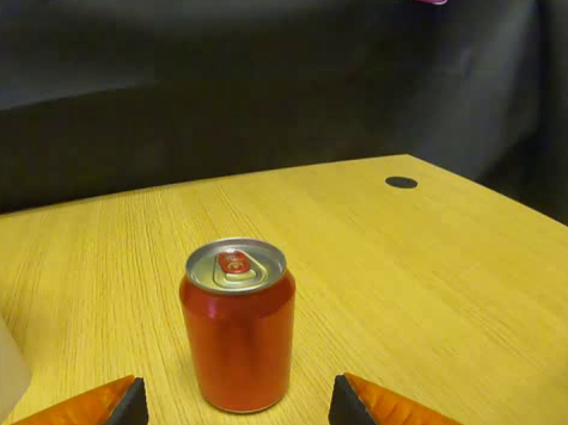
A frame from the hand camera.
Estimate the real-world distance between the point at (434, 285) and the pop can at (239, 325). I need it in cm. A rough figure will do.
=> Best guess: 22 centimeters.
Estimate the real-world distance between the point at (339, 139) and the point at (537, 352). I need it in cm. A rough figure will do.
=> Best guess: 46 centimeters.
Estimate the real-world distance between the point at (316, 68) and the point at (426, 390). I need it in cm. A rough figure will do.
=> Best guess: 49 centimeters.
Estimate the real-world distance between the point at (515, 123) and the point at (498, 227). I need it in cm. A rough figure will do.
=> Best guess: 46 centimeters.
